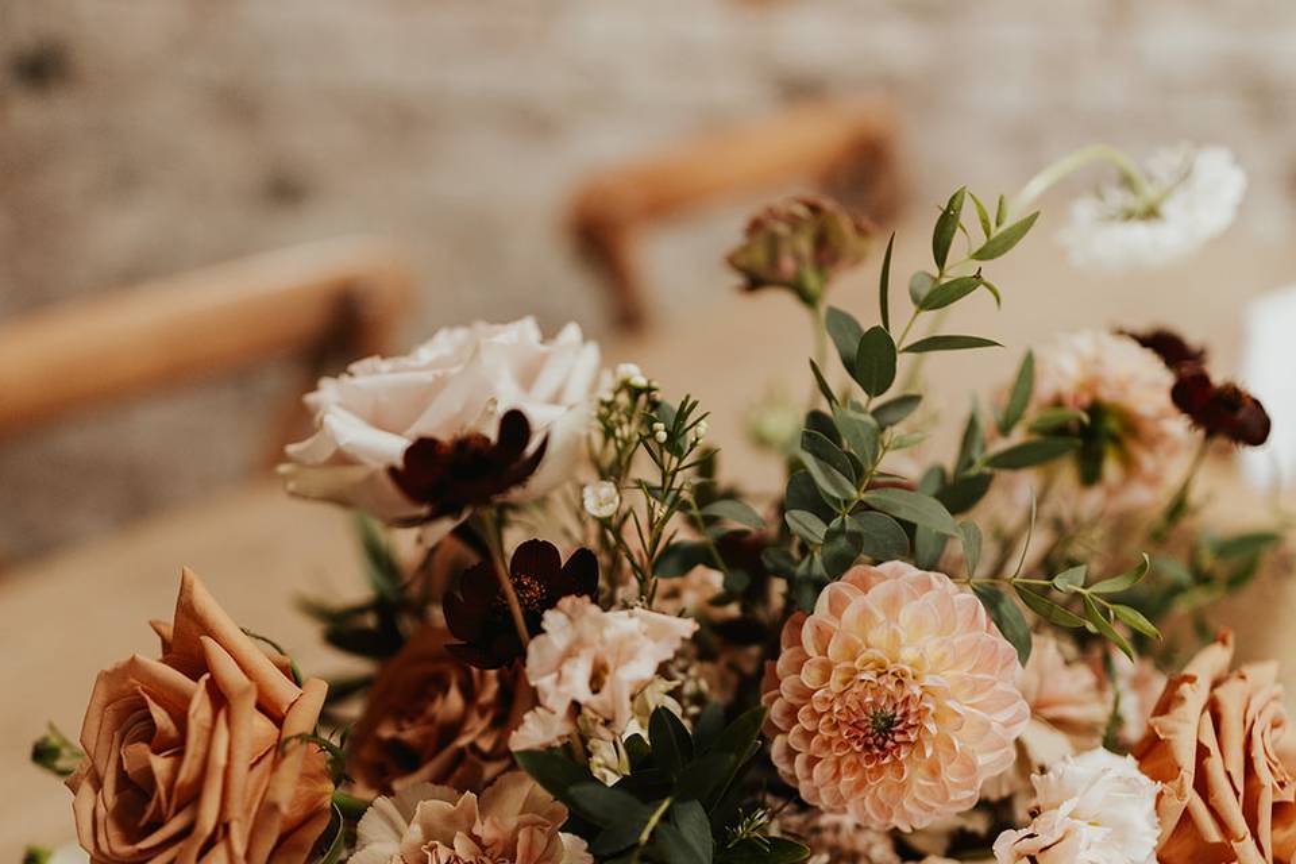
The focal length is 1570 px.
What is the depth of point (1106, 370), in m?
0.57
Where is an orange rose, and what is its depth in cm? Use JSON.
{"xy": [436, 720], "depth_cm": 53.0}
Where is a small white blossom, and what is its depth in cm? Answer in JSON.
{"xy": [1160, 213], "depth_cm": 56.7}
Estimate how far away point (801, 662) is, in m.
0.47
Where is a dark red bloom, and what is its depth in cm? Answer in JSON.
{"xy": [469, 467], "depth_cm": 44.8}
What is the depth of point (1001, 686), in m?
0.46
